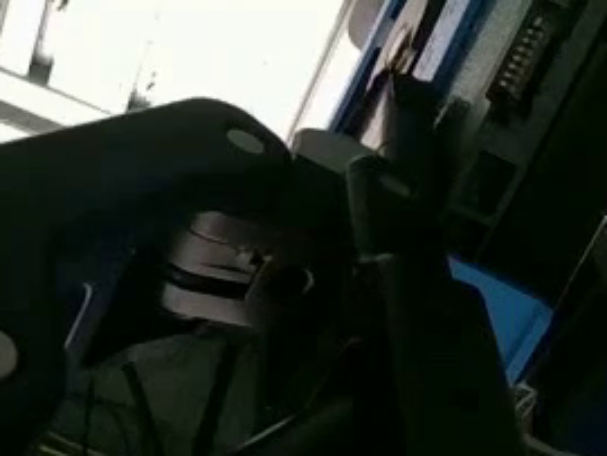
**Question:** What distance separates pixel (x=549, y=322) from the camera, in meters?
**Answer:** about 0.128 m

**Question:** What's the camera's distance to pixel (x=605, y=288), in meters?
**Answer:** about 0.124 m

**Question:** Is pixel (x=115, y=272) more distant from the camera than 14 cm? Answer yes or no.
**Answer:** no

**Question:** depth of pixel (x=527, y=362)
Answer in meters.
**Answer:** about 0.122 m

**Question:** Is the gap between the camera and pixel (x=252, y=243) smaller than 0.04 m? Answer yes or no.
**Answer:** no

